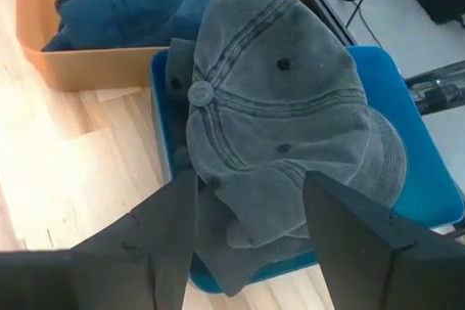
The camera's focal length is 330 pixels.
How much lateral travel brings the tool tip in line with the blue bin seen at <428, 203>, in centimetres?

18.1 right

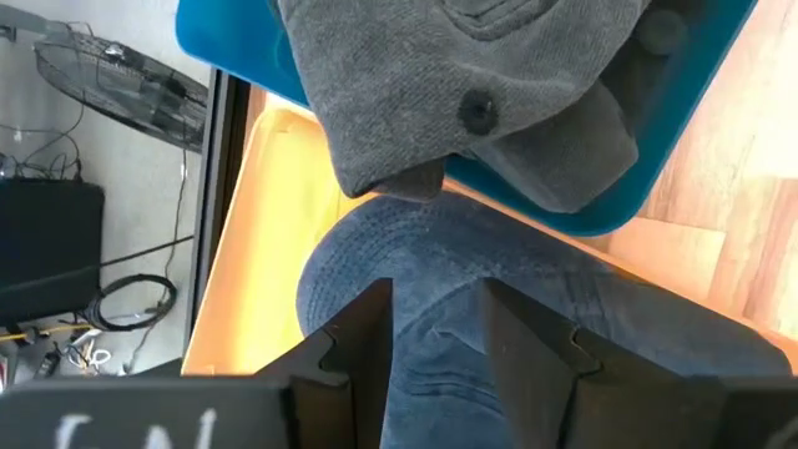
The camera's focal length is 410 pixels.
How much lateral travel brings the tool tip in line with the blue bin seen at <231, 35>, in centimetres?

11.1 left

